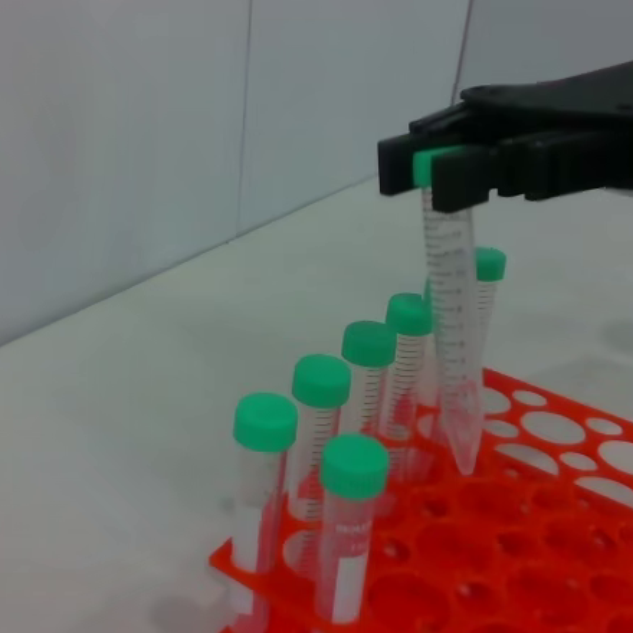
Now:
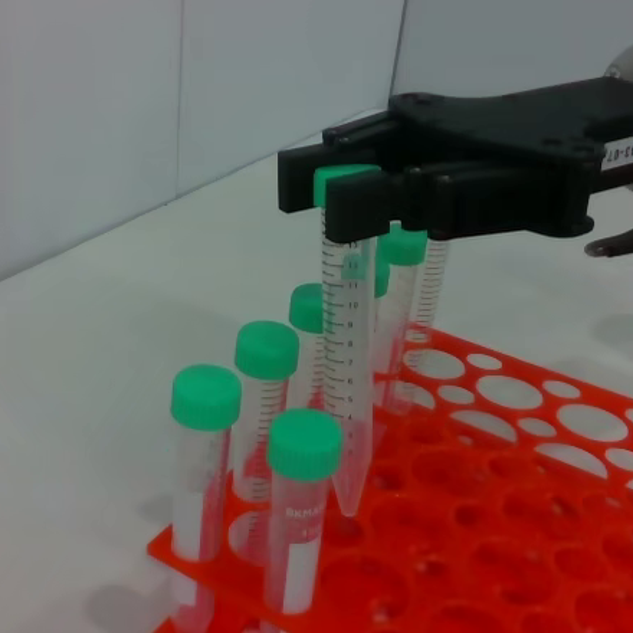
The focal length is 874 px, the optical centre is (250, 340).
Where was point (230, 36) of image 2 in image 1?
[292, 85]
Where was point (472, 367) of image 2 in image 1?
[518, 403]
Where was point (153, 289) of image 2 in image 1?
[213, 323]
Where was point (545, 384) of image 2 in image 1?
[588, 421]
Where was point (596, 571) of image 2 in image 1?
[630, 597]
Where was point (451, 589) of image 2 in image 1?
[490, 608]
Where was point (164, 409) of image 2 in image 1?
[223, 435]
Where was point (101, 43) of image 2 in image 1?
[171, 94]
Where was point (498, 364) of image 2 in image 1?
[543, 401]
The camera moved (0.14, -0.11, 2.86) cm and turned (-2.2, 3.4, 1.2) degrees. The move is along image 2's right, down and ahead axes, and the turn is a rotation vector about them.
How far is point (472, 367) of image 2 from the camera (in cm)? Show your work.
Match in image 1: (518, 403)
Lens distortion: small
Corrected for the turn = (518, 403) rotated by (2.2, -3.4, -1.2) degrees = (463, 364)
Shift in x = 463 - 472 = -9 px, too small to triangulate
Depth: about 39.8 cm
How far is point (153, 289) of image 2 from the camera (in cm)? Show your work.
Match in image 1: (213, 323)
Lens distortion: small
Corrected for the turn = (213, 323) rotated by (2.2, -3.4, -1.2) degrees = (160, 291)
Shift in x = 160 - 153 = 7 px, too small to triangulate
Depth: about 55.2 cm
